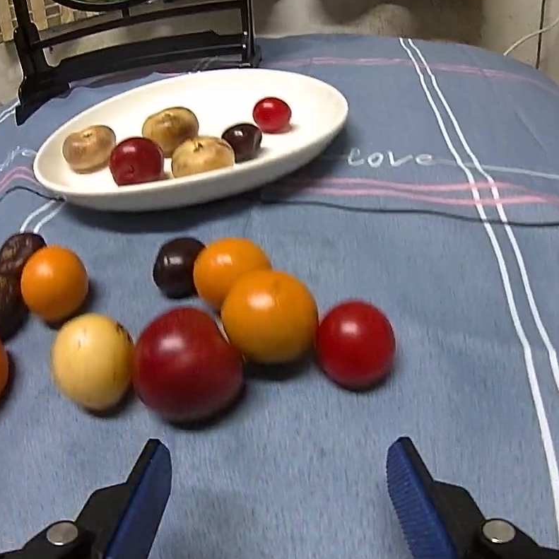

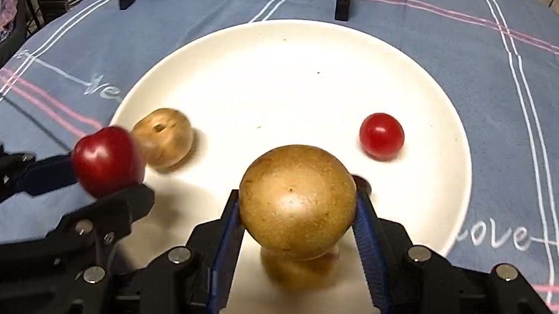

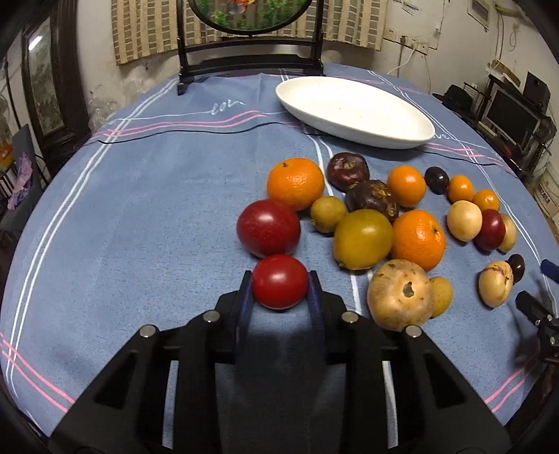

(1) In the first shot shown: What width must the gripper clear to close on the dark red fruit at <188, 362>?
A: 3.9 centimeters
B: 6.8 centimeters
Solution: A
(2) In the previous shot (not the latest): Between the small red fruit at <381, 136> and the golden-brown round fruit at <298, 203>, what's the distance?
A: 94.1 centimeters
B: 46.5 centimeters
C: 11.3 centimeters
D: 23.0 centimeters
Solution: C
